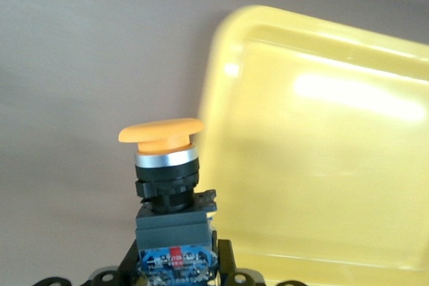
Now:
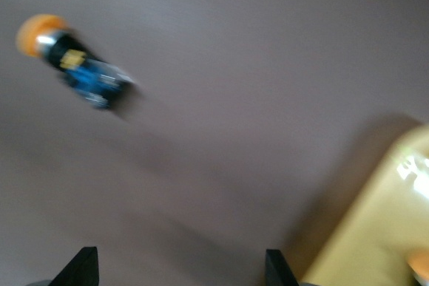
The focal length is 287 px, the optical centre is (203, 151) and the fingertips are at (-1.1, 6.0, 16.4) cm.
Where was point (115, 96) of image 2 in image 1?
out of view
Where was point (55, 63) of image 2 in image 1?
out of view
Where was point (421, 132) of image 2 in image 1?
[230, 19]
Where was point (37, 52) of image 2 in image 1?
out of view
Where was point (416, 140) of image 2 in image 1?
[229, 28]
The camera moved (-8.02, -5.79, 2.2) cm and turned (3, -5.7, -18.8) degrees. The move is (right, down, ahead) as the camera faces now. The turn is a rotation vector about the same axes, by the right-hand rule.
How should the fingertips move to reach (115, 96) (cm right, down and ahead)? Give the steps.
Match in image 1: out of view, so can't triangulate
Depth by eye: about 23.4 cm
Right of the camera = (x - centre x) * depth / focal length = (115 - 203) * 23.4 / 287 = -7.2 cm
Down from the camera = (y - centre y) * depth / focal length = (96 - 151) * 23.4 / 287 = -4.5 cm
Offset = (right, down, depth) - fingertips = (-7.2, -4.5, 23.4) - (-1.1, 6.0, 16.4) = (-6.1, -10.5, 7.0) cm
Would closing now pinch that exact spot? no
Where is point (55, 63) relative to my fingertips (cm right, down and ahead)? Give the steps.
Match in image 1: out of view, so can't triangulate
Depth by eye: about 21.7 cm
Right of the camera = (x - centre x) * depth / focal length = (55 - 203) * 21.7 / 287 = -11.2 cm
Down from the camera = (y - centre y) * depth / focal length = (63 - 151) * 21.7 / 287 = -6.7 cm
Offset = (right, down, depth) - fingertips = (-11.2, -6.7, 21.7) - (-1.1, 6.0, 16.4) = (-10.1, -12.7, 5.3) cm
Would closing now pinch that exact spot? no
